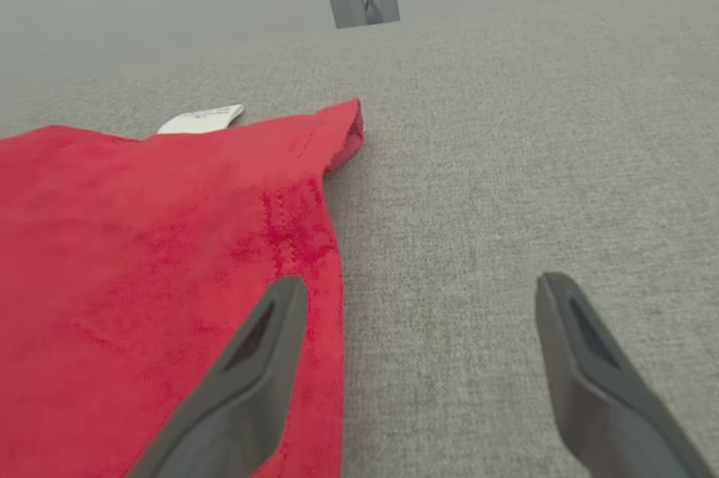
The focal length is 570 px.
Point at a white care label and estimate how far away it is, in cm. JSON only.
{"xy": [210, 119], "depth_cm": 23.1}
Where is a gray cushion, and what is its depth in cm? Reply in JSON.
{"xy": [652, 146], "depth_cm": 19.5}
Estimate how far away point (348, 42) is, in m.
0.303
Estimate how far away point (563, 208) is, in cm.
17.5
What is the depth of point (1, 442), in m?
0.132
